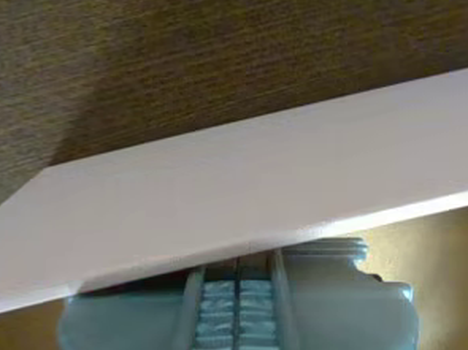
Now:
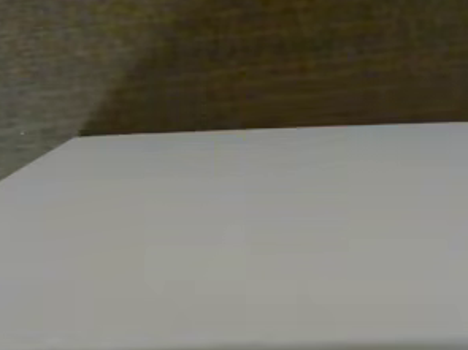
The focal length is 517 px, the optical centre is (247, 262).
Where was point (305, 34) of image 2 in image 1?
[211, 22]
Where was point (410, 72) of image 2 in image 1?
[302, 41]
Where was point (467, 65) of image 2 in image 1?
[348, 29]
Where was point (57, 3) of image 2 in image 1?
[6, 27]
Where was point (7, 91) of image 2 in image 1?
out of view
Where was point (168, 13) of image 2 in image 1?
[98, 22]
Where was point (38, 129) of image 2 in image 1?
[7, 132]
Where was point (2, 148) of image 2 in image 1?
out of view
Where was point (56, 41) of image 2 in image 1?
[10, 58]
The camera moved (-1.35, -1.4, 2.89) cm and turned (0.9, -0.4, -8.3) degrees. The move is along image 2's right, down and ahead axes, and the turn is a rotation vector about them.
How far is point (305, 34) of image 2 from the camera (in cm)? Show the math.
Match in image 1: (211, 22)
Lens distortion: small
Without the rotation = (211, 22) rotated by (-0.9, 0.4, 8.3) degrees = (249, 29)
Disparity in x = 249 - 305 = -56 px
Pixels from centre = 249 - 247 = 2 px
Depth = (focal length * move right - pixels from centre * move ahead) / disparity = (517 * (-1.35) - 2 * 2.89) / (-56) = (-697.95 - 5.78) / (-56) = -703.73 / (-56) = 12.6 cm
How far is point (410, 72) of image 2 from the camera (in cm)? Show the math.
Match in image 1: (302, 41)
Lens distortion: small
Without the rotation = (302, 41) rotated by (-0.9, 0.4, 8.3) degrees = (336, 61)
Disparity in x = 336 - 410 = -74 px
Pixels from centre = 336 - 247 = 89 px
Depth = (focal length * move right - pixels from centre * move ahead) / disparity = (517 * (-1.35) - 89 * 2.89) / (-74) = (-697.95 - 257.21) / (-74) = -955.16 / (-74) = 12.9 cm
